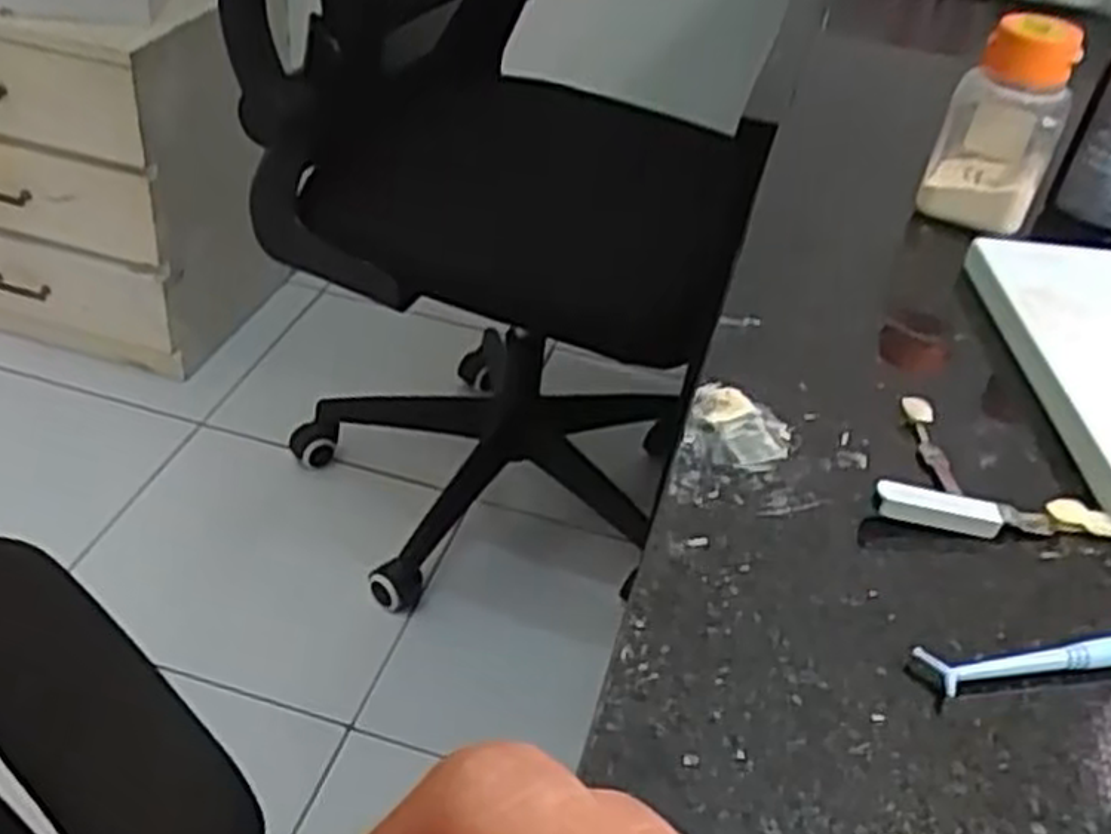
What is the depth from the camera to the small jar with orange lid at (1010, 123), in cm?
40.0
